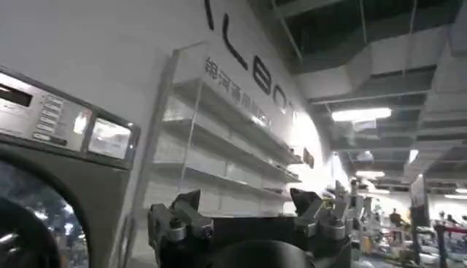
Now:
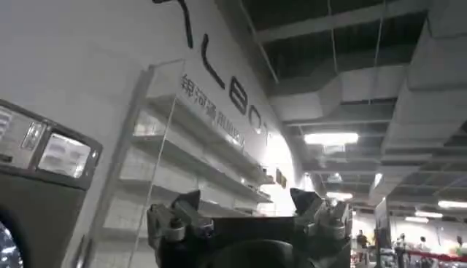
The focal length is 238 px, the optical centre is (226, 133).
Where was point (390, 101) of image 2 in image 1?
[428, 70]
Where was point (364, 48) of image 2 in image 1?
[398, 13]
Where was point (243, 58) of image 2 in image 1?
[265, 36]
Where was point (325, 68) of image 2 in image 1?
[353, 40]
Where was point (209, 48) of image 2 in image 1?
[229, 28]
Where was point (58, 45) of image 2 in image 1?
[87, 37]
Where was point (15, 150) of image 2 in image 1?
[68, 134]
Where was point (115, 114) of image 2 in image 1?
[145, 101]
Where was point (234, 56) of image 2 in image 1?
[256, 34]
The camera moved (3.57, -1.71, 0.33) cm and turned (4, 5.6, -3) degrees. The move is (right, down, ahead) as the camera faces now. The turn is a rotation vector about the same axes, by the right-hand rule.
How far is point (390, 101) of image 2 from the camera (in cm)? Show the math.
Same point in image 1: (428, 70)
Lens distortion: small
With the camera's turn undone = (428, 70) rotated by (-4, -5.6, 3) degrees = (391, 100)
Disparity in x = 391 - 390 = 1 px, too small to triangulate
Depth ~ 519.8 cm
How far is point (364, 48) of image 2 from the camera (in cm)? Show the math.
Same point in image 1: (398, 13)
Lens distortion: small
With the camera's turn undone = (398, 13) rotated by (-4, -5.6, 3) degrees = (365, 47)
Disparity in x = 365 - 364 = 1 px, too small to triangulate
Depth ~ 426.4 cm
